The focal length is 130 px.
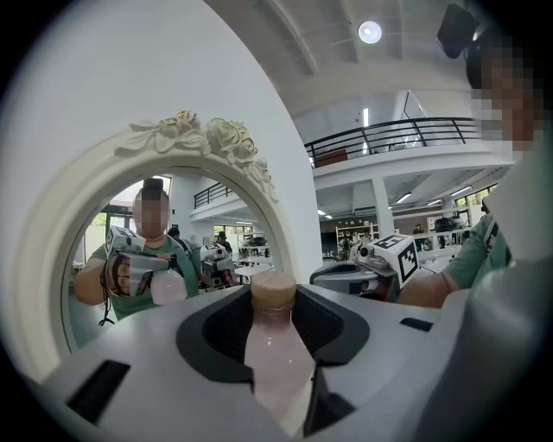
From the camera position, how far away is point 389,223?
2.04 m

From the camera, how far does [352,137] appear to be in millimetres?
2633

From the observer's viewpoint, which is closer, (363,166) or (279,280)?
(279,280)

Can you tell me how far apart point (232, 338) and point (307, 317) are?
5.6 centimetres

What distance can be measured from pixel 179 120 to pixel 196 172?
8.4 cm

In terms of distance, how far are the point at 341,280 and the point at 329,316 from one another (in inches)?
5.27

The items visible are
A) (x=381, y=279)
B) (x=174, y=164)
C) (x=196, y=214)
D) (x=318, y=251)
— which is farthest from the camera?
(x=196, y=214)

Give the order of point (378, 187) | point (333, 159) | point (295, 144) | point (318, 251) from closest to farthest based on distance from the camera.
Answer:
point (295, 144), point (318, 251), point (378, 187), point (333, 159)

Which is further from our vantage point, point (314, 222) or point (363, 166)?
point (363, 166)

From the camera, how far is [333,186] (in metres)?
2.65

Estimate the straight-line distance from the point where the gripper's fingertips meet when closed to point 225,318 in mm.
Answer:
58

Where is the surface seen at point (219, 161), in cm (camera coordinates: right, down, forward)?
(-8.8, -9.5, 18.5)

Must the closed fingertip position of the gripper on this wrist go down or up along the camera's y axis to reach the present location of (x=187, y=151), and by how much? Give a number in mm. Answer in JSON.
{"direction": "up", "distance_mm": 142}

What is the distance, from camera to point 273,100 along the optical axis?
522mm

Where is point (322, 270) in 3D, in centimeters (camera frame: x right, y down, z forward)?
(7.9, 8.4, 20.6)

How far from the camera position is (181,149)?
0.420 feet

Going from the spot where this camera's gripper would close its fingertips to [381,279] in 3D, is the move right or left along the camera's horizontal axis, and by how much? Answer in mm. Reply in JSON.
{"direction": "right", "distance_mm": 161}

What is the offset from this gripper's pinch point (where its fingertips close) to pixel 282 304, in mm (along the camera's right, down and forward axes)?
(-3, 11, -19)

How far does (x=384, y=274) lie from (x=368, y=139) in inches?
152.37

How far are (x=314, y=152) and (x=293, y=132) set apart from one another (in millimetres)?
2781

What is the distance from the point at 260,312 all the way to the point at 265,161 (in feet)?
0.83

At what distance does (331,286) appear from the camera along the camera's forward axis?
0.18 m

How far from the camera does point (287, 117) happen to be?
0.69 metres

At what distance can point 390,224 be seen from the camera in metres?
2.02

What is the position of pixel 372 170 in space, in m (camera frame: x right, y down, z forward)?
(1.982, -1.041, 2.227)

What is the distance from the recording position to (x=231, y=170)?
0.696 ft

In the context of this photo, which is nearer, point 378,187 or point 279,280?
point 279,280
